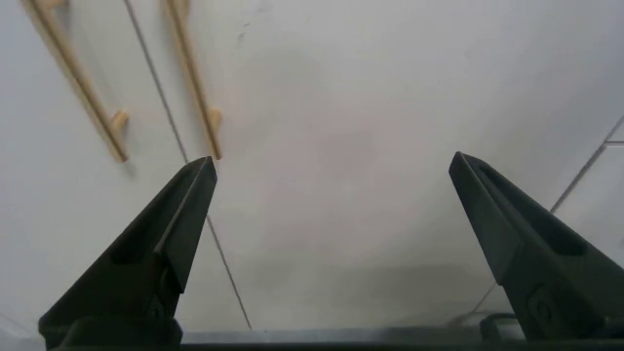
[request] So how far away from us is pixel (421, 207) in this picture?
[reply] 348 millimetres
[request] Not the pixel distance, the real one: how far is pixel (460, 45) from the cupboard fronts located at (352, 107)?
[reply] 88 millimetres
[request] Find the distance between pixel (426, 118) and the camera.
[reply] 262 millimetres
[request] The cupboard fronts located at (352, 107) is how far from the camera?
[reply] 253 millimetres
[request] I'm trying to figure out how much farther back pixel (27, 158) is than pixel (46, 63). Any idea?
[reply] 62 millimetres
